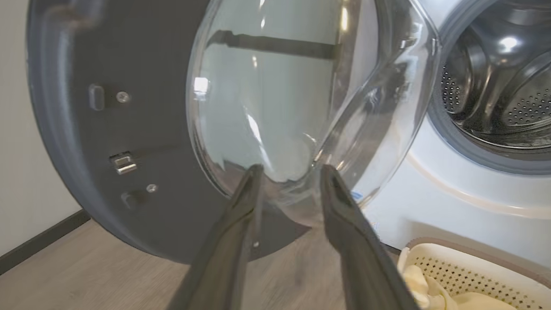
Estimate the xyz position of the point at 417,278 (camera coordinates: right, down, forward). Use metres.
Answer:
(0.249, 0.217, 0.456)

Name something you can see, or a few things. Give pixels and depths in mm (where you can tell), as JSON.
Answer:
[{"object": "grey seal", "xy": [486, 155], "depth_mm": 442}, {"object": "steel drum", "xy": [539, 72]}]

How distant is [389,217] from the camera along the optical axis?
0.613 m

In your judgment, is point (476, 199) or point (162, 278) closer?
point (476, 199)

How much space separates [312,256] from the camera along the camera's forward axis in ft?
2.254

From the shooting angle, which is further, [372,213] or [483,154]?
[372,213]

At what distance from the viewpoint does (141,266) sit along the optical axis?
0.687m

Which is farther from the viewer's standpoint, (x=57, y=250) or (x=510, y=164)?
(x=57, y=250)

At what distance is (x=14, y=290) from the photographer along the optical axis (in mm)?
642

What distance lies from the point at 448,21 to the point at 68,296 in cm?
94.4

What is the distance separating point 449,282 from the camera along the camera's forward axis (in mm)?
538

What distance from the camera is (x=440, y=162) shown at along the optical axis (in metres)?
0.497

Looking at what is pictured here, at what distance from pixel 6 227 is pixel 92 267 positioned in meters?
0.267

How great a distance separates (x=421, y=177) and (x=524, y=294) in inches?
11.18

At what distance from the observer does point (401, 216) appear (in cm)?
59.1

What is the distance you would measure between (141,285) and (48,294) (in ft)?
0.688

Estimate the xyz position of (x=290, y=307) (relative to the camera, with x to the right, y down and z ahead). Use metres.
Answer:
(0.033, 0.325, 0.583)

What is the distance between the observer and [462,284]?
526mm
